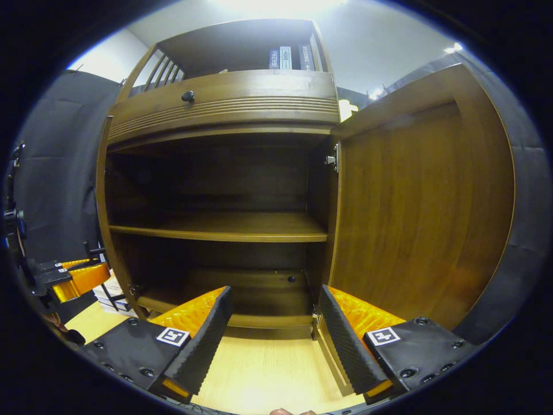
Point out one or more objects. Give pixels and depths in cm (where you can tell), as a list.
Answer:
- single shelf [230, 225]: 35.7 cm
- dark knob [188, 96]: 23.3 cm
- light wooden floor [264, 375]
- brown wooden shoe cabinet [221, 104]: 24.6 cm

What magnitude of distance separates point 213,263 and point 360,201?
53.6 cm

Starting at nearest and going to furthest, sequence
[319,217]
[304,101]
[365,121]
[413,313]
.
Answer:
[413,313] → [365,121] → [304,101] → [319,217]

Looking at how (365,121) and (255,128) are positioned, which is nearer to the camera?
(365,121)

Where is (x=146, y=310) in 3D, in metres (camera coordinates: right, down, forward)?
(-0.355, 0.315, 0.331)

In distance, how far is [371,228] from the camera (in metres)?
0.175

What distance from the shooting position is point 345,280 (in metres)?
0.228

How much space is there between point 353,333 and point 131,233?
400mm

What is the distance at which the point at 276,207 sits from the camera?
0.547 metres

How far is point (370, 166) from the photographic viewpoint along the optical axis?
174 mm

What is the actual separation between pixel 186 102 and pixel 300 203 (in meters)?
0.425

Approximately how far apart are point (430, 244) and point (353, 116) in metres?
0.177

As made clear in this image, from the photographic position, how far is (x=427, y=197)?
0.319 ft

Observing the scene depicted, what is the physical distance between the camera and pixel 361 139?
0.184 meters

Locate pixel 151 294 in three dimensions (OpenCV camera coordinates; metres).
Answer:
(-0.333, 0.257, 0.353)

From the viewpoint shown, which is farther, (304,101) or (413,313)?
(304,101)

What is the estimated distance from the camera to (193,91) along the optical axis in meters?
0.241

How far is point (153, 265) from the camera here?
433 millimetres
